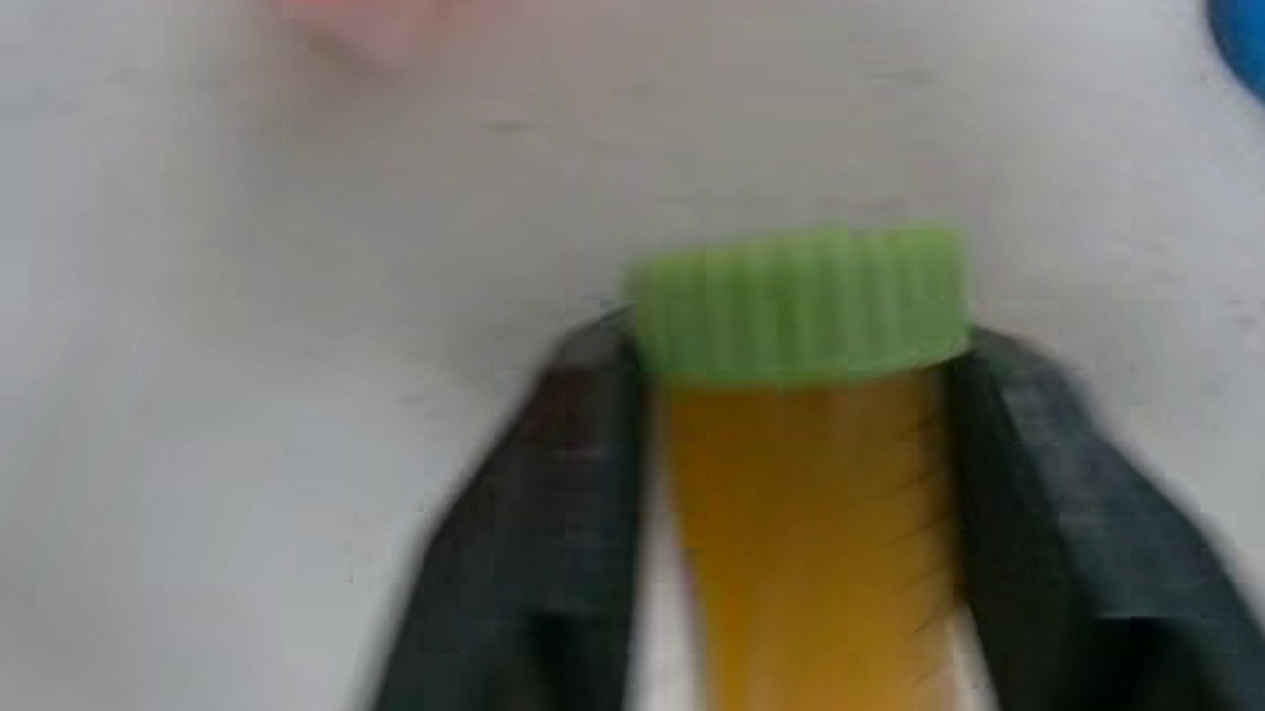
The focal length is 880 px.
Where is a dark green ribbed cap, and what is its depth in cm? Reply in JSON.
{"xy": [817, 308], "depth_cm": 8.2}
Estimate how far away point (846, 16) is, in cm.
10.6
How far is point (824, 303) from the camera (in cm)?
8.1
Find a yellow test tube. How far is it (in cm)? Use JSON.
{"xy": [791, 347], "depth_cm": 8.2}
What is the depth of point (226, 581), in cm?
10.5
